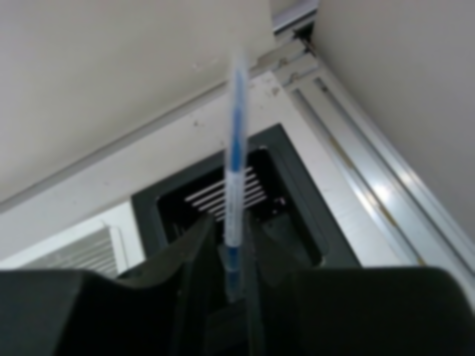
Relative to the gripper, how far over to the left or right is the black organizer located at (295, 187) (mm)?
37 mm right.

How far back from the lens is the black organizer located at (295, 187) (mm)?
163 mm.

